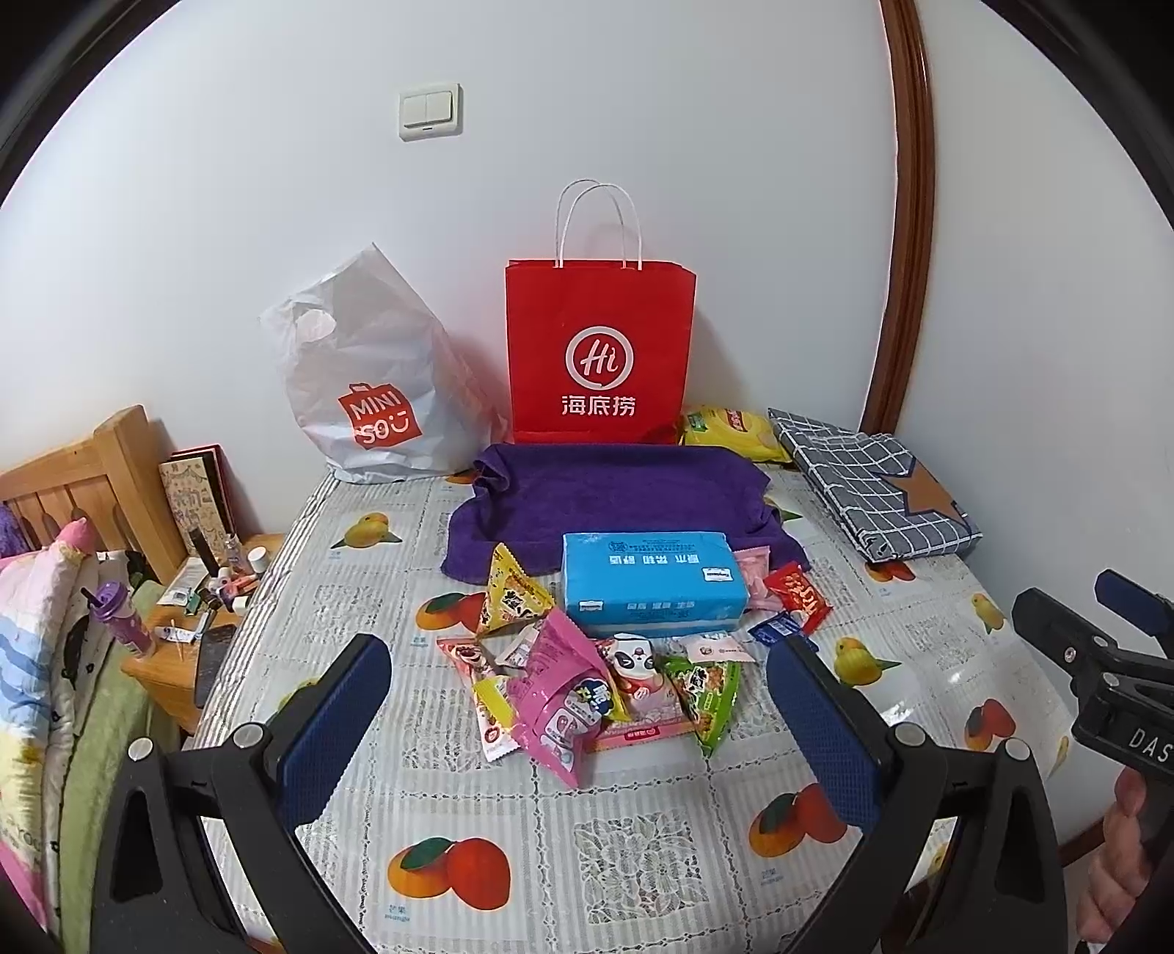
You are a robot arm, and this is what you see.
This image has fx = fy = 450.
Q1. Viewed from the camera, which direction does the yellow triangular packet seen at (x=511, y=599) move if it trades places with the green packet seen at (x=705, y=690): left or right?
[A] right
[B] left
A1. [A] right

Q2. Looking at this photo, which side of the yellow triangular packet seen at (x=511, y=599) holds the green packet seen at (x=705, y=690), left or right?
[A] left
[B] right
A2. [B] right

